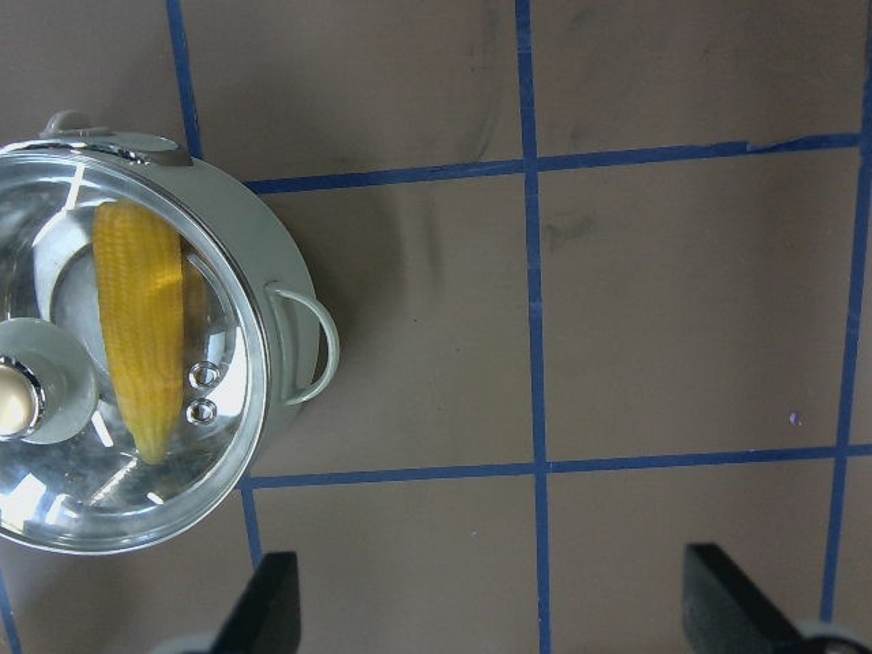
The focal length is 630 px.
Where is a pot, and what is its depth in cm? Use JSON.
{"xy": [267, 258], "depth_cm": 38.2}
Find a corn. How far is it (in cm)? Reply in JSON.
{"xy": [143, 327], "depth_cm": 39.7}
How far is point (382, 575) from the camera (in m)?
0.540
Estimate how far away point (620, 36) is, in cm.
43.1
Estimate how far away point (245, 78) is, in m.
0.447
